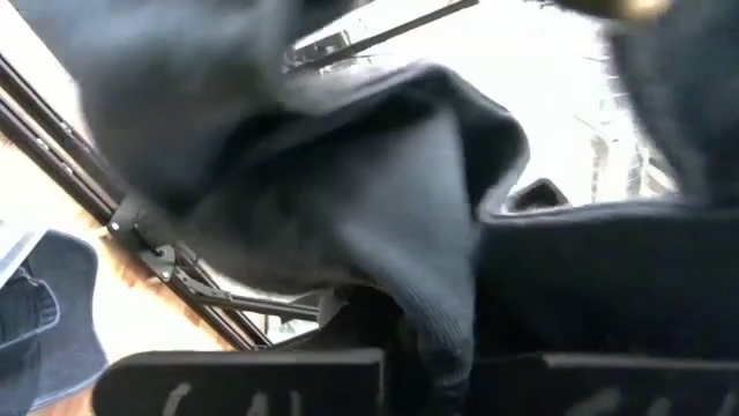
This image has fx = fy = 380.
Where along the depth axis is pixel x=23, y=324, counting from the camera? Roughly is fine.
34 centimeters.
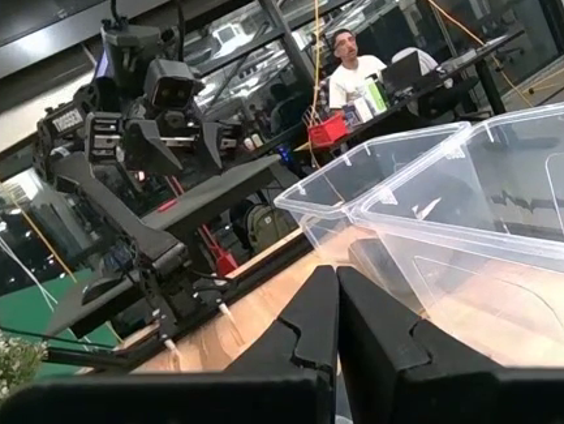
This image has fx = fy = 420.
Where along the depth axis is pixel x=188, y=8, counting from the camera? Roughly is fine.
352 centimeters.
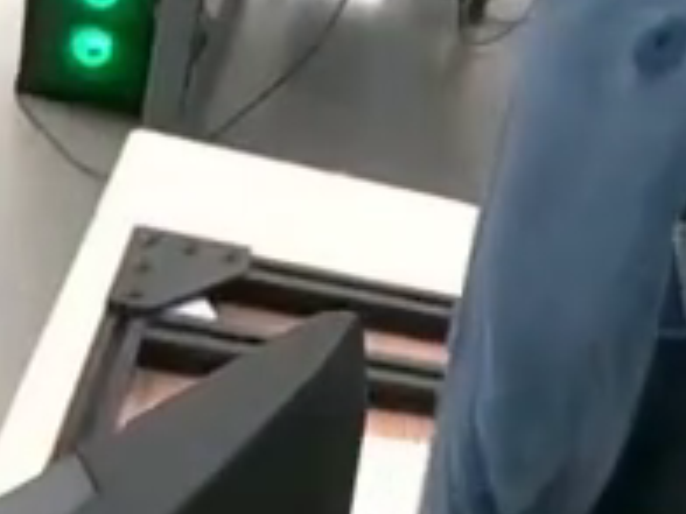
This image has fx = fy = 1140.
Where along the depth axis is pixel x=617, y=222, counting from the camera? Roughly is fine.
15 centimeters.
